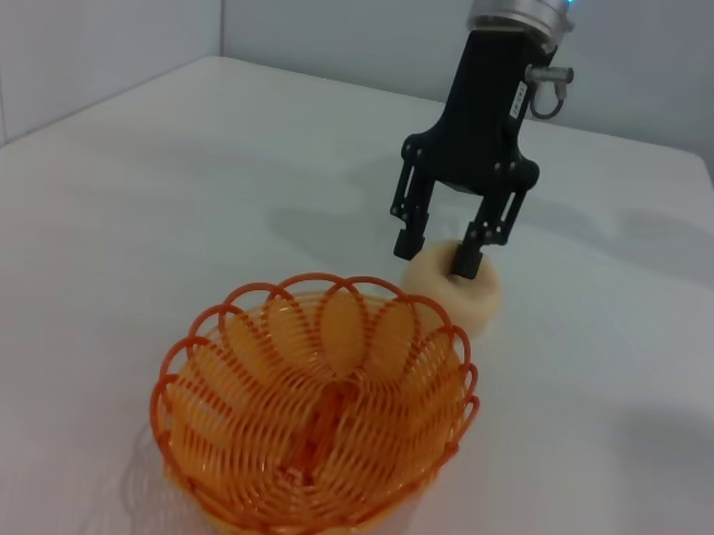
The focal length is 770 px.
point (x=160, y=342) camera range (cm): 42
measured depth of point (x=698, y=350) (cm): 50
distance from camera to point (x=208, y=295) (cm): 47
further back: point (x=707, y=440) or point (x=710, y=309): point (x=710, y=309)
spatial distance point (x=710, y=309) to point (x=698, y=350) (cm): 6
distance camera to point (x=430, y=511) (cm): 34
